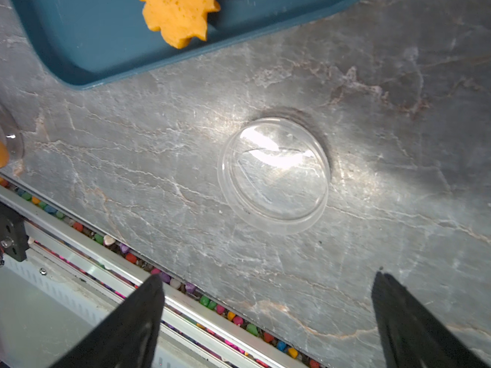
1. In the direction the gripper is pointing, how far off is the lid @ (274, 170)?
6.6 centimeters in the pointing direction.
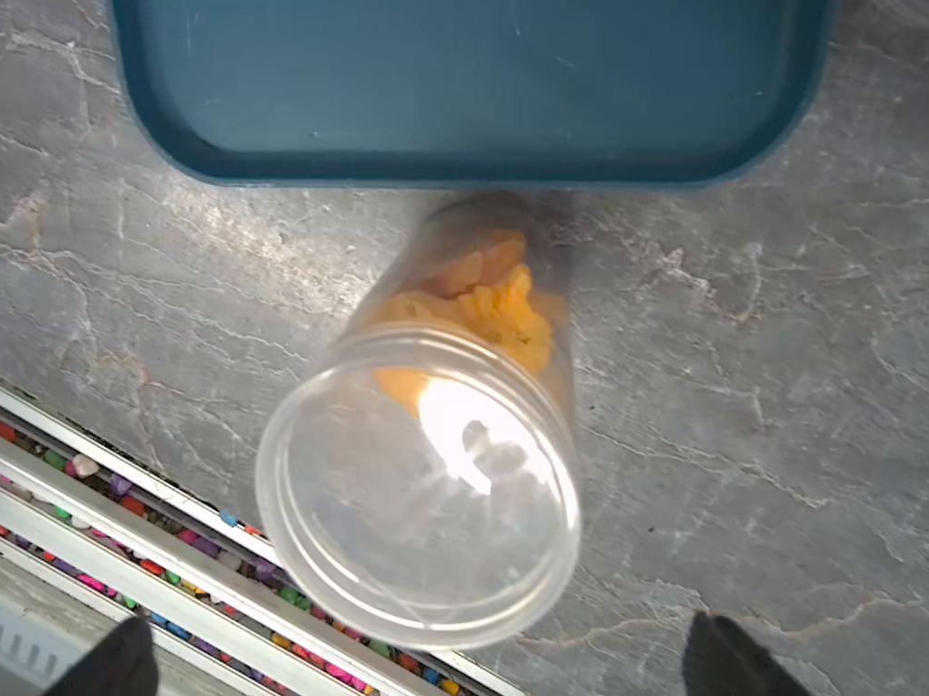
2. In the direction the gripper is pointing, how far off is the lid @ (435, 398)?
4.2 centimeters in the pointing direction.
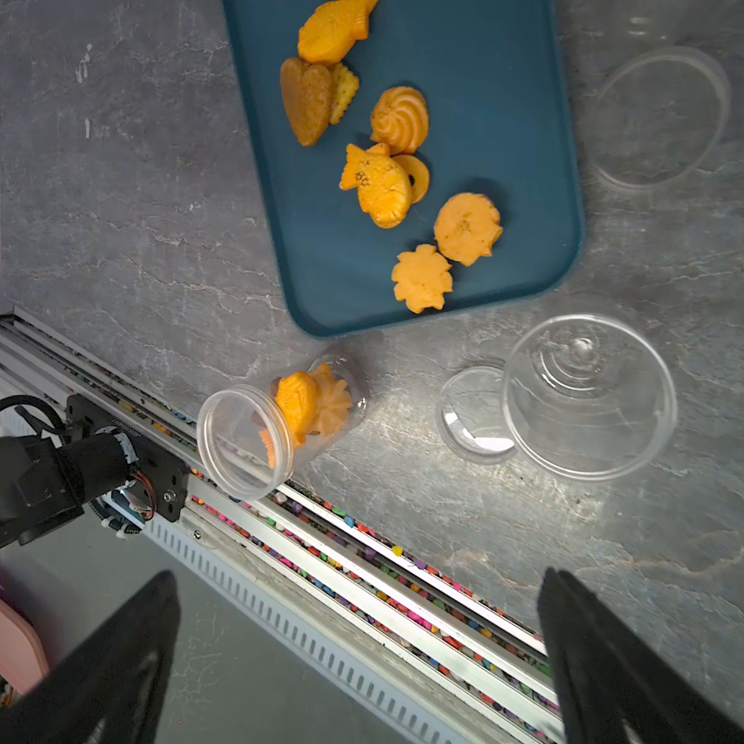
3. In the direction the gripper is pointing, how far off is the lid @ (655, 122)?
19.9 centimeters in the pointing direction.
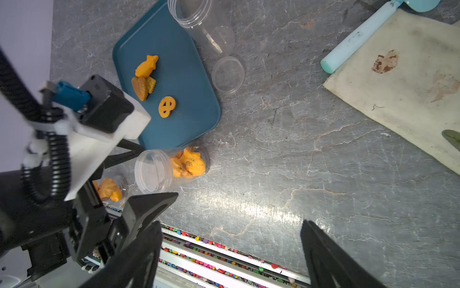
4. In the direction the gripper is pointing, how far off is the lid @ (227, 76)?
27.9 centimeters in the pointing direction.
